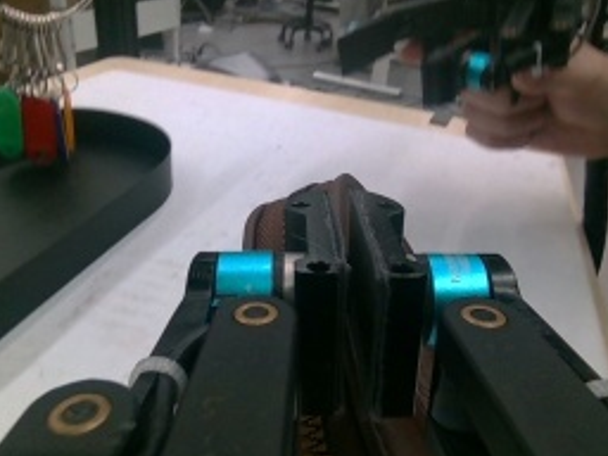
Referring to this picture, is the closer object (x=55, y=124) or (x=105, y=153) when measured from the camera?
(x=55, y=124)

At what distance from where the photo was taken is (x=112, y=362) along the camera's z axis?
0.763 ft

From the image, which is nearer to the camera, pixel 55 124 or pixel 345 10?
pixel 55 124

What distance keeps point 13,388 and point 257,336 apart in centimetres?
19.7

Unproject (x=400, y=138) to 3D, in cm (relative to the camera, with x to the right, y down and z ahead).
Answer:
(9.2, -8.6, 49.8)

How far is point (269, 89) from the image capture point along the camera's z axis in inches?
23.55

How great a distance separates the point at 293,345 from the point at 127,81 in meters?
0.574

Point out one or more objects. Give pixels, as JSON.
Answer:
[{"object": "pouch", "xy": [269, 229]}]

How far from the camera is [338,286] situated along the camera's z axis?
0.083 m

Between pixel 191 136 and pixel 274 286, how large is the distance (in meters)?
0.394

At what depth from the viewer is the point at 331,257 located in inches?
3.45

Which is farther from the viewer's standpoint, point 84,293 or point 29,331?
point 84,293

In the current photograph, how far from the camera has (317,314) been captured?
83mm

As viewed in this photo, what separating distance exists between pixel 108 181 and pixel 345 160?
19.3 centimetres

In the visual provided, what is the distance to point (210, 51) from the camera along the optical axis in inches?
108.67

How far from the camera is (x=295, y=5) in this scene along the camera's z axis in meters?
3.676

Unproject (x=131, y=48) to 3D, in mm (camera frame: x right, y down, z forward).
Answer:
(-447, -466, 1328)

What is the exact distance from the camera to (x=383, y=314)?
82 mm
